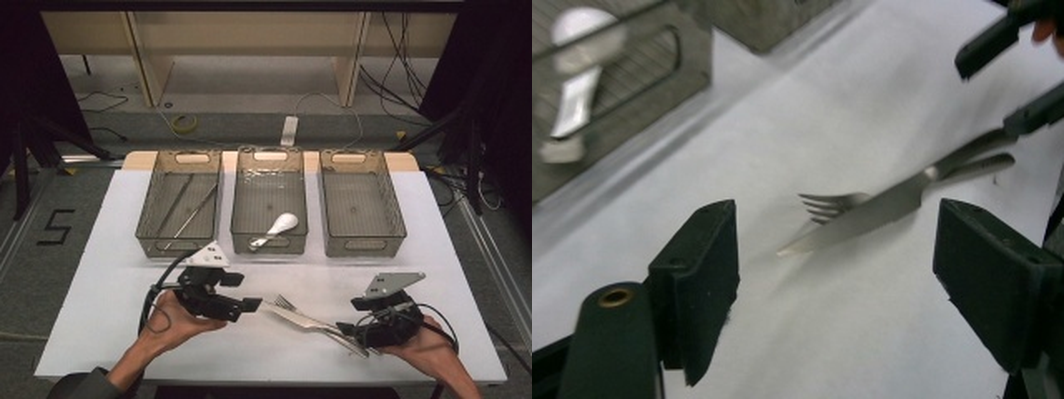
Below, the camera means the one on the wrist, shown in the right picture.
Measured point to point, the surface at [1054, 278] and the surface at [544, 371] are 0.09 m apart.
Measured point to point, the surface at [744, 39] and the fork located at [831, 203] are 0.15 m apart.
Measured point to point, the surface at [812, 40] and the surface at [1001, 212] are 0.20 m apart.
